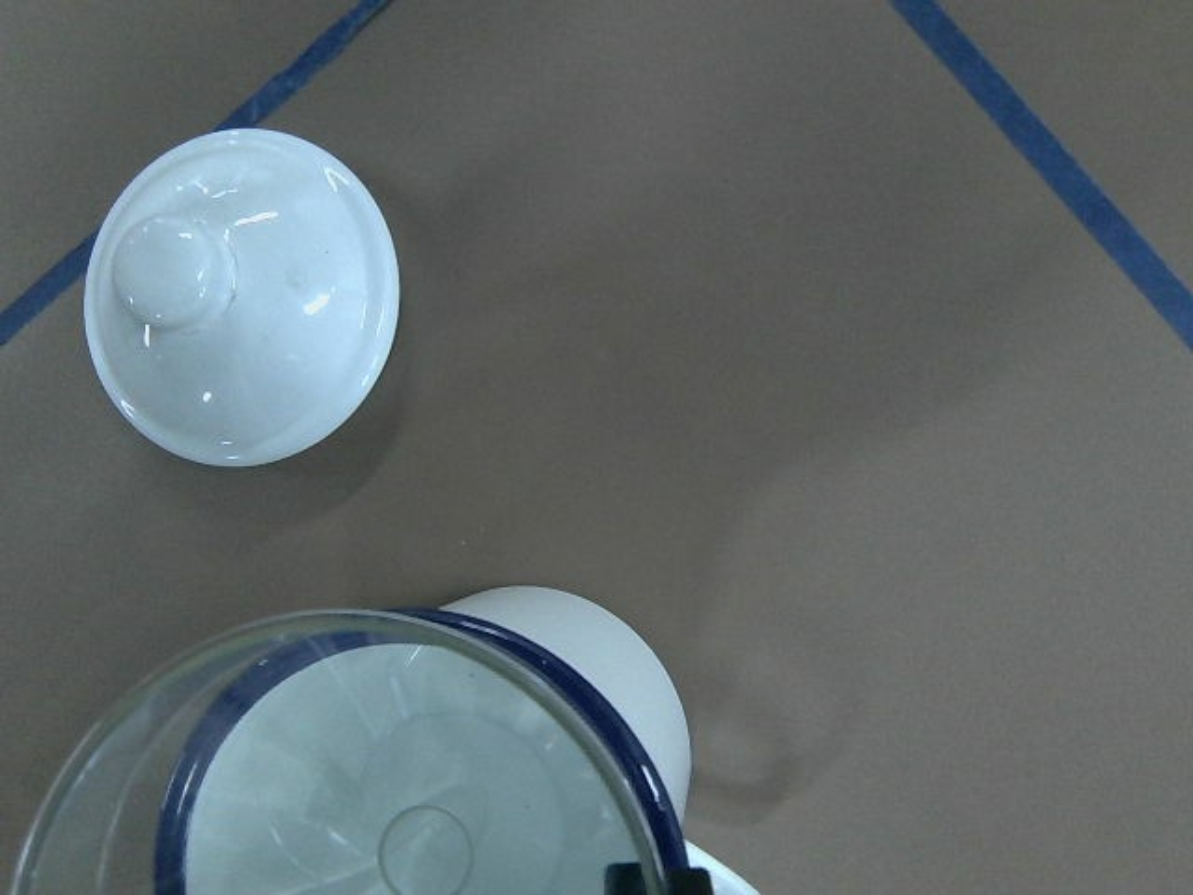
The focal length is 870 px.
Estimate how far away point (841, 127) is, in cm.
25.3
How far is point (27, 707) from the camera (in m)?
0.291
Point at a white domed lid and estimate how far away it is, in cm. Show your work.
Location: (243, 293)
Edges: (241, 131), (241, 465)
Apparent span = 465 - 131 = 334 px
Physical span ≈ 10.3 cm
Distance from the camera = focal length × physical span / apparent span = 870 × 10.3 / 334 = 26.8 cm
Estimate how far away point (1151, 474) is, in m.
0.235
